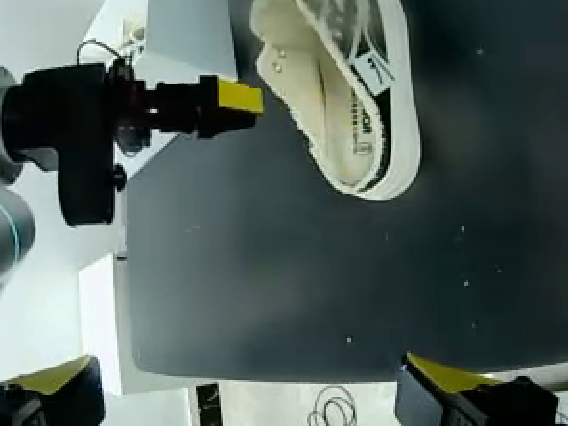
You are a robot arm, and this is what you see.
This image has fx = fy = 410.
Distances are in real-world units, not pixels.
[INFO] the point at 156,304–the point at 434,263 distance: 48.0cm
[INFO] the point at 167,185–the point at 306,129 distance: 36.7cm
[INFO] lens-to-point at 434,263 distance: 30.3cm
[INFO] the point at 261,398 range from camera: 149.6cm
